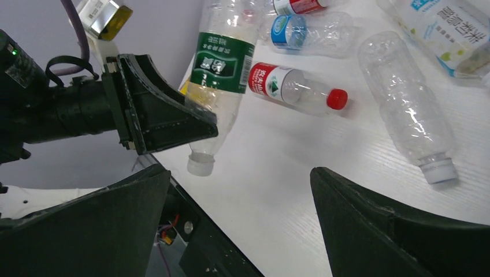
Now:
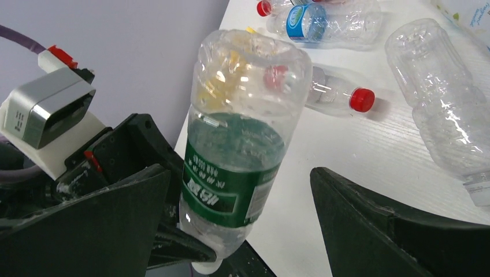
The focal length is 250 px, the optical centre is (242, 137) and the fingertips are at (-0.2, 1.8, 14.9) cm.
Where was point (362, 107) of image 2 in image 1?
[337, 104]
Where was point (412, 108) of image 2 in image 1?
[379, 105]
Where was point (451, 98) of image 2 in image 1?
[410, 96]
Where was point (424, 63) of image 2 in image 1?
[389, 66]
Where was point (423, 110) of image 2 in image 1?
[388, 105]
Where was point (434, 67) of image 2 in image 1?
[397, 69]
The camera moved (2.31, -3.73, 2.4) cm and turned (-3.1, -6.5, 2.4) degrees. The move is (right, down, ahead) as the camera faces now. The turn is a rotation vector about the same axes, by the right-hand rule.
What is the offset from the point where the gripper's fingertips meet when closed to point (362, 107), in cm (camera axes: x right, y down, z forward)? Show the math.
Match in image 1: (337, 104)
Lens distortion: small
Corrected for the turn = (337, 104) rotated by (3.1, 6.5, -2.4) degrees = (370, 83)
Parallax in y = 83 - 107 = -24 px
Pixels from centre = 83 - 137 = -54 px
Depth = (focal length * move down - pixels from centre * move ahead) / parallax = (250 * (-3.73) - (-54) * 2.4) / (-24) = (-932.5 - (-129.6)) / (-24) = -802.9 / (-24) = 33.5 cm
Right of the camera = (x - centre x) * depth / focal length = (362 - 242) * 33.5 / 250 = 16.1 cm
Down from the camera = (y - centre y) * depth / focal length = (107 - 137) * 33.5 / 250 = -4.0 cm
Offset = (right, down, depth) - fingertips = (16.1, -4.0, 33.5) - (-0.2, 1.8, 14.9) = (16.3, -5.8, 18.6) cm
Is that point where the fingertips would close? no
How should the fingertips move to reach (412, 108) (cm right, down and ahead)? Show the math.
Match in image 1: (379, 105)
Lens distortion: small
Corrected for the turn = (379, 105) rotated by (3.1, 6.5, -2.4) degrees = (418, 81)
Parallax in y = 81 - 108 = -27 px
Pixels from centre = 81 - 137 = -56 px
Depth = (focal length * move down - pixels from centre * move ahead) / parallax = (250 * (-3.73) - (-56) * 2.4) / (-27) = (-932.5 - (-134.4)) / (-27) = -798.1 / (-27) = 29.6 cm
Right of the camera: about 20.3 cm
Down from the camera: about -3.5 cm
Offset = (right, down, depth) - fingertips = (20.3, -3.5, 29.6) - (-0.2, 1.8, 14.9) = (20.5, -5.3, 14.7) cm
Is that point where the fingertips would close? no
